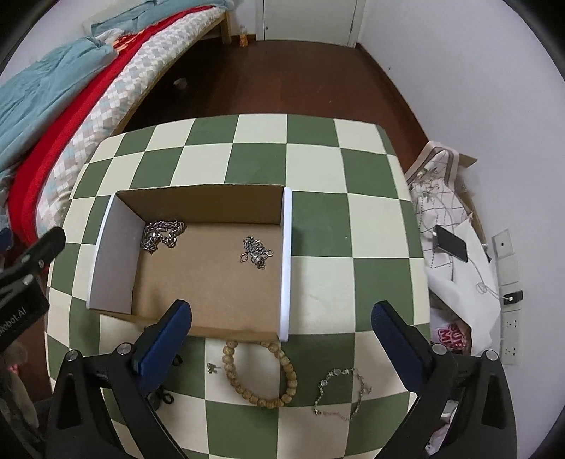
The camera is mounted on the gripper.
depth check: the spot at (219, 121) vs the box at (208, 282), which is farther

The spot at (219, 121).

The box at (208, 282) to the table at (318, 159), how far?

20.3 cm.

Find out if the table at (318, 159) is farther than 63 cm from the camera

No.

Nearer to camera: the spot at (242, 282), or the spot at (440, 214)?

The spot at (242, 282).

Tell me if the spot at (135, 185) is nearer to the camera than 40 cm.

Yes.

Please tell me the depth of the spot at (298, 240) as seen from the camera.

23.1 cm.

